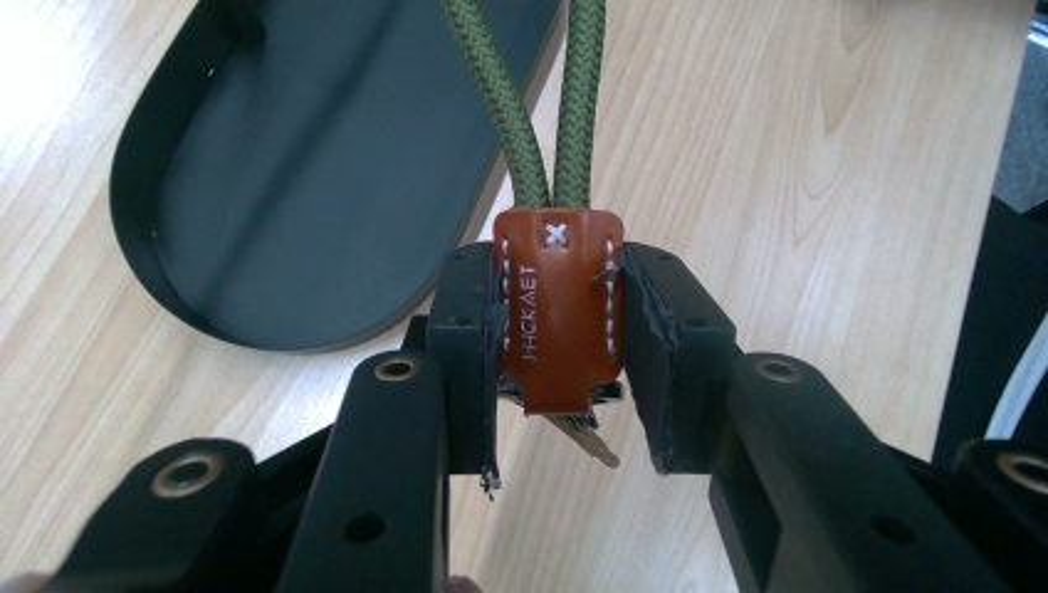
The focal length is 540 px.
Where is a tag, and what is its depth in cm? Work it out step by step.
Pixel: (557, 243)
Endpoints: (558, 208), (558, 413)
Apparent size = 413 - 208 = 205 px
Real size ~ 3.8 cm
Distance = focal length * real size / apparent size = 540 * 3.8 / 205 = 10.0 cm
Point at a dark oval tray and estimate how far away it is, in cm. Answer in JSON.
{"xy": [307, 151], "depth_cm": 27.4}
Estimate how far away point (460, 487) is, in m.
0.251
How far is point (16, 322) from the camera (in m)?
0.245
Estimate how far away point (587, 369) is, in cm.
10.0
